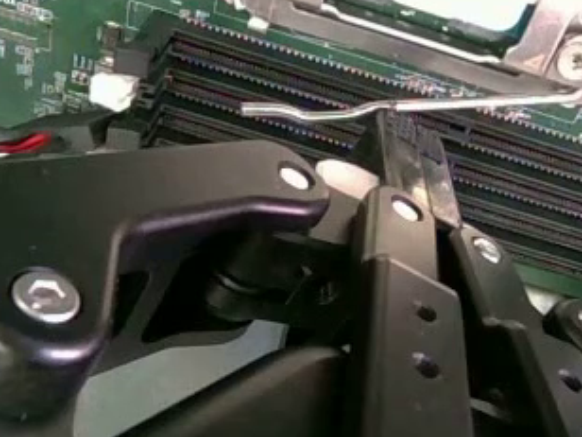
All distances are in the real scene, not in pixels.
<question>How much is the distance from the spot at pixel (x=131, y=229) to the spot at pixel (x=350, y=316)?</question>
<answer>30 mm</answer>
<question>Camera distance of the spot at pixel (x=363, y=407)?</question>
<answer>75 mm</answer>
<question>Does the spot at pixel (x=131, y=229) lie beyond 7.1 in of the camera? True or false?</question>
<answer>false</answer>
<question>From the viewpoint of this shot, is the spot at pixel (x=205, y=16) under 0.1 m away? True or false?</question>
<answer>false</answer>
